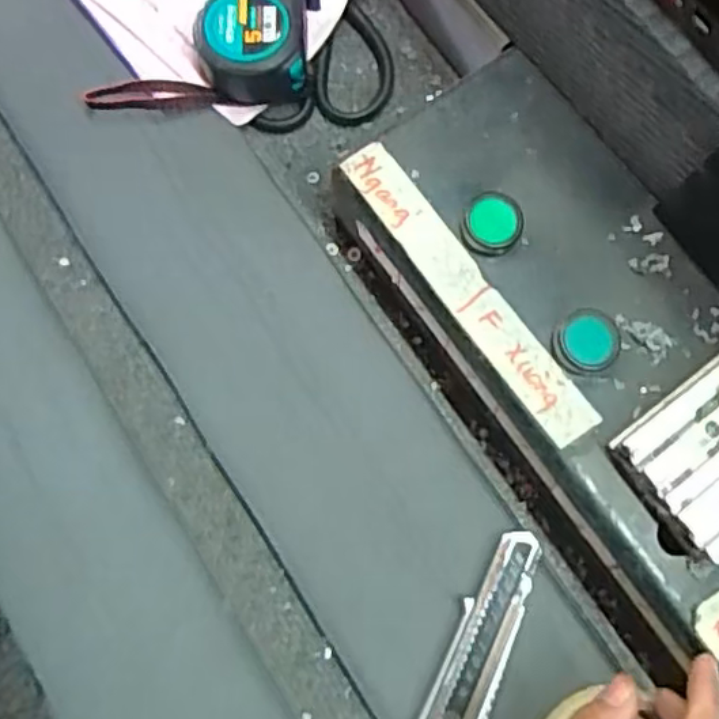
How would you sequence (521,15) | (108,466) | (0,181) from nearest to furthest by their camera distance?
(521,15) < (108,466) < (0,181)

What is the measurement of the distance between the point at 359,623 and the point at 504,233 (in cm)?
20.2

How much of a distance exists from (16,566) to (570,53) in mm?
367

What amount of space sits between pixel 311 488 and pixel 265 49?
23.6cm

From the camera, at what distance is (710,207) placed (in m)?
0.364

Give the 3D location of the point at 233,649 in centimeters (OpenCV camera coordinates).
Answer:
(-5.9, 13.2, 40.3)

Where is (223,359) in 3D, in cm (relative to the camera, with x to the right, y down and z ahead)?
(-7.2, -0.2, 42.9)

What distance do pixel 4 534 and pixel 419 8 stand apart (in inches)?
14.43

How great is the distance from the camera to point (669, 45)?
0.302m

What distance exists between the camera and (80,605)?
40.8 centimetres

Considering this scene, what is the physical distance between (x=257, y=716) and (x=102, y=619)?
0.086 metres

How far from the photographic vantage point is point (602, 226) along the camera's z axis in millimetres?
372

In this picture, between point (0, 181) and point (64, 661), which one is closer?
point (64, 661)

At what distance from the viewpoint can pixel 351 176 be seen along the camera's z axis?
1.238ft

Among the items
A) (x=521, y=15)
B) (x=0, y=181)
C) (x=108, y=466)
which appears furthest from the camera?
(x=0, y=181)

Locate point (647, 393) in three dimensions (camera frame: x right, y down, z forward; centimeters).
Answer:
(13.0, 1.3, 35.9)

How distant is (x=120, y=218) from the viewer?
448 mm

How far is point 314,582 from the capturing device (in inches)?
16.32

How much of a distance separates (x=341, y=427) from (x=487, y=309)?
102 millimetres

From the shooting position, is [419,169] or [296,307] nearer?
[419,169]

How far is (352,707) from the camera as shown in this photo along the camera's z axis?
0.423 metres

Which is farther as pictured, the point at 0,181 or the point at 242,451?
the point at 0,181

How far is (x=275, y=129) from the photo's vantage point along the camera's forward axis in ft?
1.524
